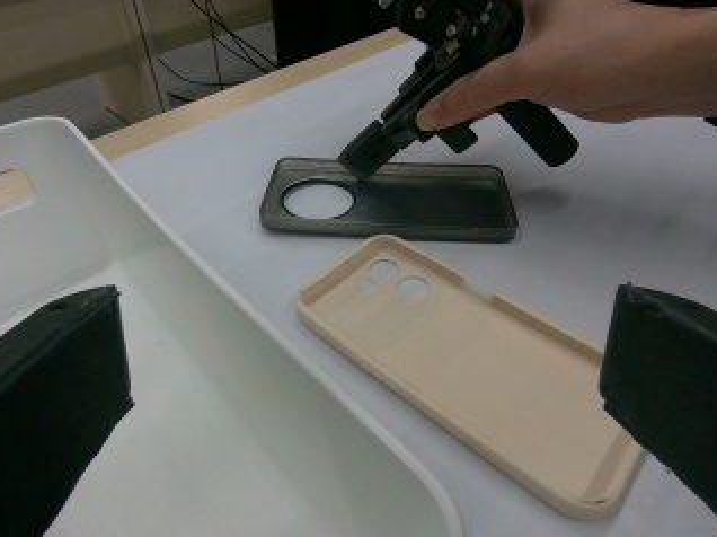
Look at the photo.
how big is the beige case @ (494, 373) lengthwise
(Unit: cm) That's around 17.1 centimetres.
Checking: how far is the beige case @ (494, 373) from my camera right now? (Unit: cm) 23.5 centimetres, roughly.
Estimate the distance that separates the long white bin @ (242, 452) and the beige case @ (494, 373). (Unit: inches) Close to 4.9 inches.
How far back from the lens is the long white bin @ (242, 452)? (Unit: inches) Around 8.3 inches.
